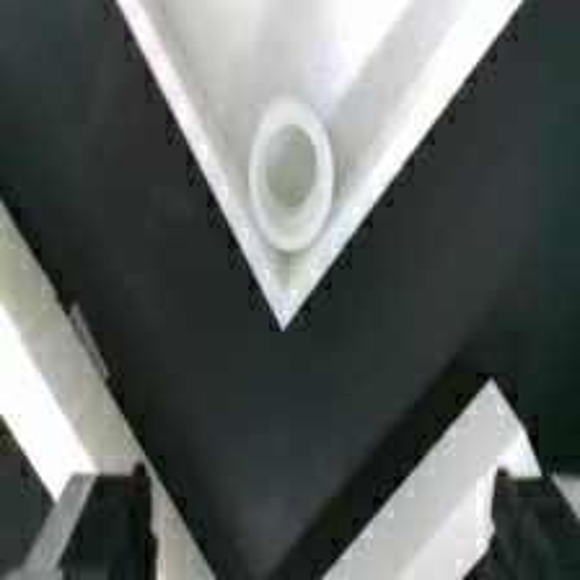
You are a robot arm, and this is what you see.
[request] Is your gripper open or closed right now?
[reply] My gripper is open, with its fingers wide apart.
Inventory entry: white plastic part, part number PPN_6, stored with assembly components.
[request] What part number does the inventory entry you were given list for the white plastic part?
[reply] PPN_6
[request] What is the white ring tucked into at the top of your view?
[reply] The corner of the white raised-edge piece
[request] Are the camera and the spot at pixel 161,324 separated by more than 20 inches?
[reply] no
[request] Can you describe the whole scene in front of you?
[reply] A dark, smooth surface fills most of the view, with a white, raised-edge piece pointing down from the top. Other white pieces lie at the lower left and lower right, near dark gripper fingers at the bottom corners.
